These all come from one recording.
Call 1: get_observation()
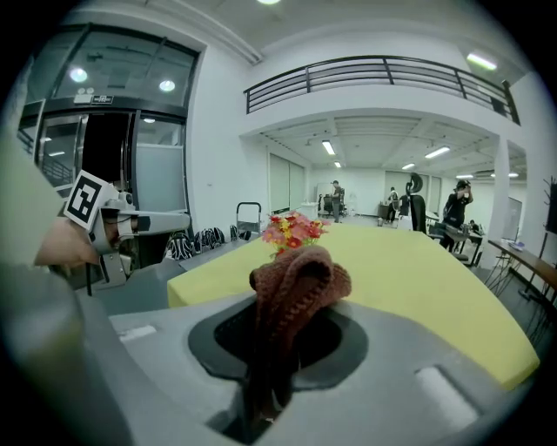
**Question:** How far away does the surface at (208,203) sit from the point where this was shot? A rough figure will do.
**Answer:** Depth: 232 cm.

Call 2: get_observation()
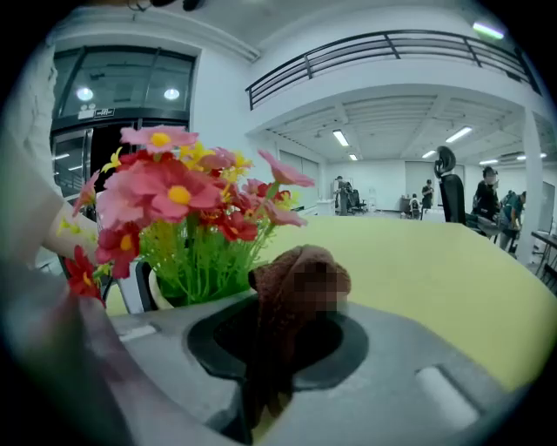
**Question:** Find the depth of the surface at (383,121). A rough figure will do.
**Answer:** The camera is 212 cm from the surface at (383,121).

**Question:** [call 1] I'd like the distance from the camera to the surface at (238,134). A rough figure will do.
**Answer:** The depth is 260 cm.

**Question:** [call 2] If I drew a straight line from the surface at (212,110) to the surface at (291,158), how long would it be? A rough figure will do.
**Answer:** ~291 cm

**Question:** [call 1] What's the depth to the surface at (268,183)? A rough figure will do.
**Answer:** About 380 cm from the camera.

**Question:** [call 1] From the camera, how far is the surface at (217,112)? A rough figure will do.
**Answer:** The depth is 200 cm.

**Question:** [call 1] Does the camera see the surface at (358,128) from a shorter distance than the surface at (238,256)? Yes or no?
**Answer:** no

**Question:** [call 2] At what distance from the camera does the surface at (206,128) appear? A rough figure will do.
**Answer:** It's about 190 cm away.

